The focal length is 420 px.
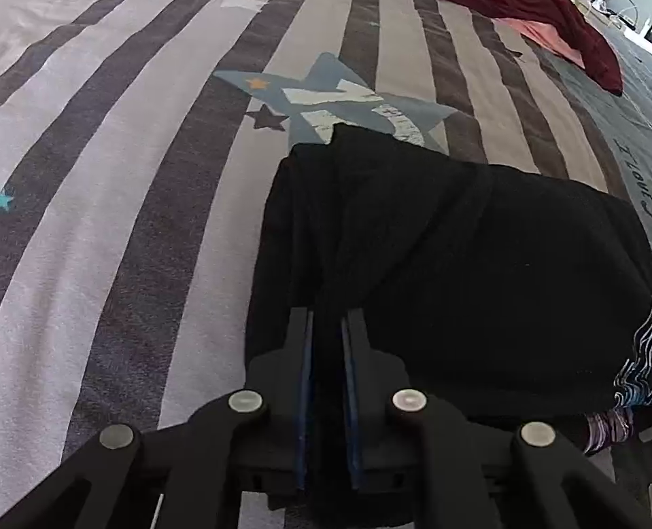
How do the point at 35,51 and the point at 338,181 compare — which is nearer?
the point at 338,181

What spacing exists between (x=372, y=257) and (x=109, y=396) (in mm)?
134

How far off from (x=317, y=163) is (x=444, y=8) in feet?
1.828

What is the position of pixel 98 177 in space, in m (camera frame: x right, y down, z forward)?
(-0.142, -0.050, 0.228)

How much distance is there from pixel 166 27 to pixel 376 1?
1.049ft

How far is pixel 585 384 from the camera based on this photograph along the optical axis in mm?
168

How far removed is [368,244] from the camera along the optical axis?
175 millimetres

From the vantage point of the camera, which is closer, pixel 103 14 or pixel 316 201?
pixel 316 201

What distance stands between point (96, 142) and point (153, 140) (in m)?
0.041

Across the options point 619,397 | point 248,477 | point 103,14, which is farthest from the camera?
point 103,14

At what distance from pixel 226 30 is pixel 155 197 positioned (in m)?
0.237

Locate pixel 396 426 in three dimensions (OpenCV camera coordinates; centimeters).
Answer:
(1.3, 3.2, 7.5)

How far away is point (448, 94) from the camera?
14.98 inches

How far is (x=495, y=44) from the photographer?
0.518 meters

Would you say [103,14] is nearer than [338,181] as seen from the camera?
No

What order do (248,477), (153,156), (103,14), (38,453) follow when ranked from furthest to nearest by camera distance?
(103,14) > (153,156) > (38,453) > (248,477)

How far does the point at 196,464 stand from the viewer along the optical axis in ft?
0.201

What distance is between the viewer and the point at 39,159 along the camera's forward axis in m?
0.222

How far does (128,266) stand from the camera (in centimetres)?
20.3

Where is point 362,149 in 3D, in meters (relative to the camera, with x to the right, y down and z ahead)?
(0.019, -0.060, 0.212)

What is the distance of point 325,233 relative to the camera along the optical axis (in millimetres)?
176

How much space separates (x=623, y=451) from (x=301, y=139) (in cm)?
31.6

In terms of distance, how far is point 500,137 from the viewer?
357 millimetres
